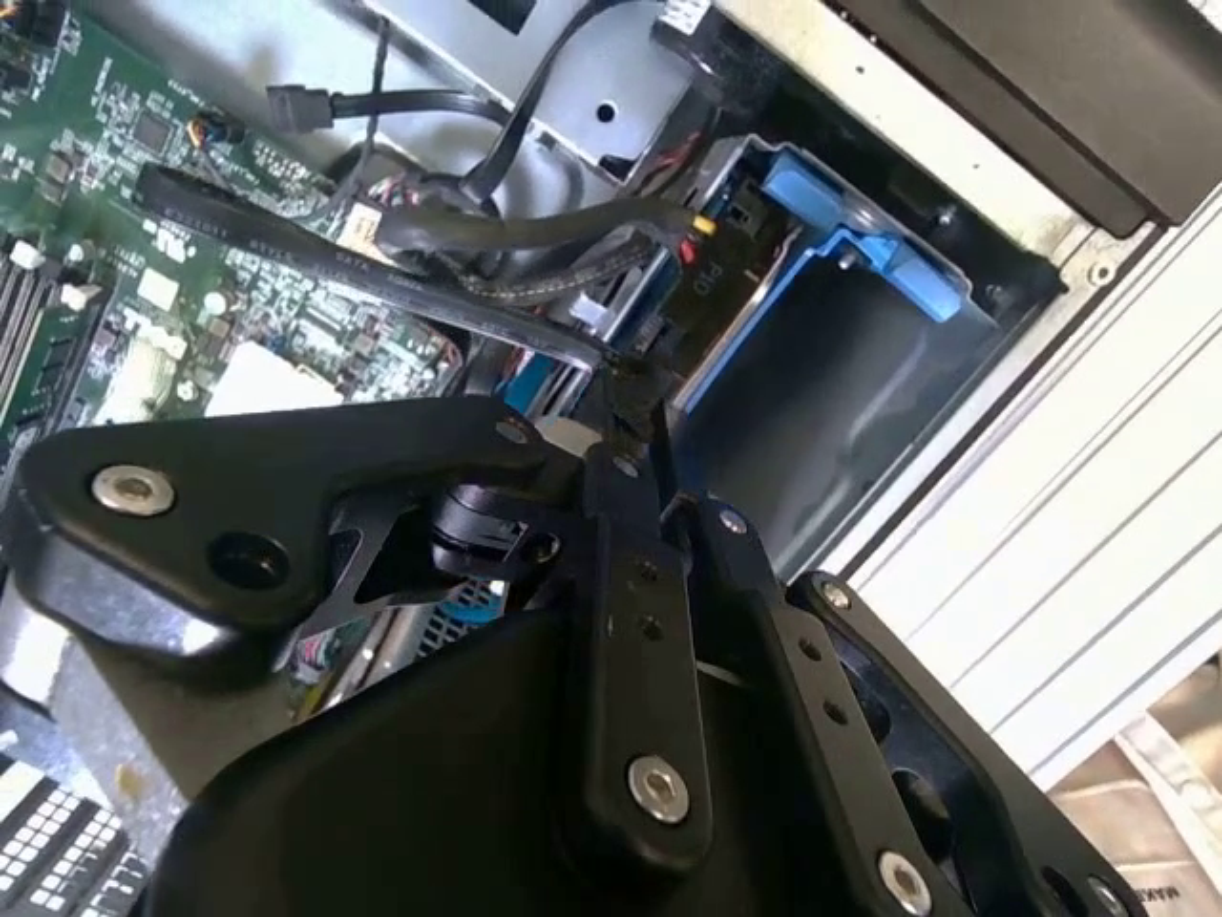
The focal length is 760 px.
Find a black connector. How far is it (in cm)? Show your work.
Position in the image: (298, 109)
Opposite edges: (272, 108), (331, 108)
Span in the image = 331 - 272 = 59 px
Actual span ≈ 1.8 cm
Distance from the camera = focal length · actual span / span in the image = 760 · 1.8 / 59 = 23.2 cm
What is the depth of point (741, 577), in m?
0.11
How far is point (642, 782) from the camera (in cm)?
6.4
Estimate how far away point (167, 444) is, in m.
0.07
